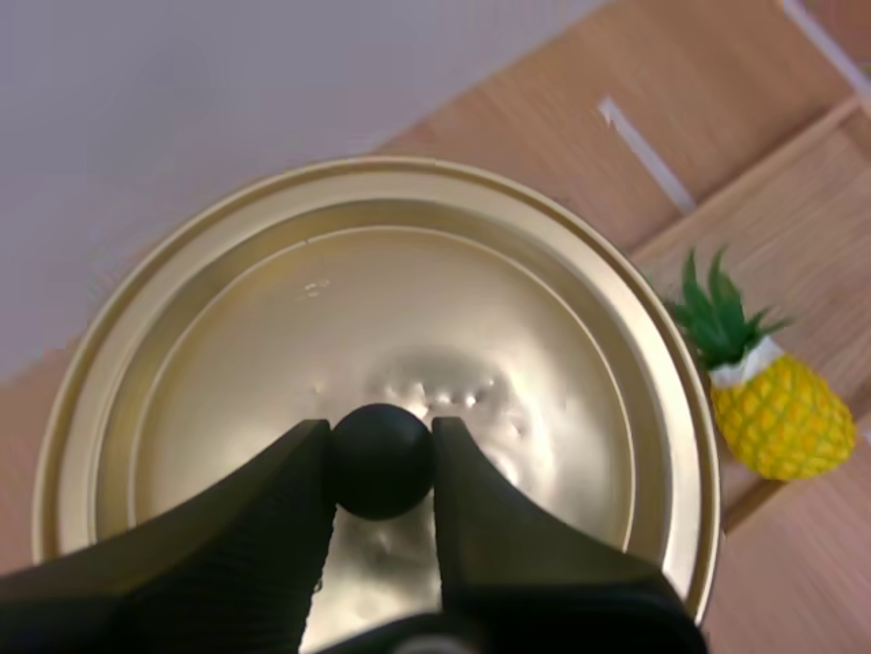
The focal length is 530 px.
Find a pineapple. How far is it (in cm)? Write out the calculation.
Position in the image: (787, 428)
Edges: (683, 281), (820, 473)
Span in pixels = sqrt((820 - 683)^2 + (473 - 281)^2) = 236 px
True span: about 11.4 cm
Depth = focal length * true span / span in pixels = 530 * 11.4 / 236 = 25.6 cm
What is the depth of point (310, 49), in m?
0.336
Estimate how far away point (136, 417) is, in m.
0.140
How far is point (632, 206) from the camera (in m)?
0.336
